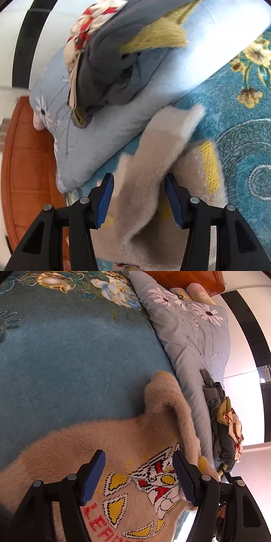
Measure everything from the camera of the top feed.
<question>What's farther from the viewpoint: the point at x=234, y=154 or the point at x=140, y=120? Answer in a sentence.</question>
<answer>Of the point at x=234, y=154 and the point at x=140, y=120, the more distant from the viewpoint is the point at x=140, y=120.</answer>
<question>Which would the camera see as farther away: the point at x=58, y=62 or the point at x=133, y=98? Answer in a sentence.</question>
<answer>Comparing the point at x=58, y=62 with the point at x=133, y=98, the object at greater depth is the point at x=58, y=62.</answer>
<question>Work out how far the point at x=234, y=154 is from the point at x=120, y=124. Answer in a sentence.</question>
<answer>The distance from the point at x=234, y=154 to the point at x=120, y=124 is 17.1 centimeters.</answer>
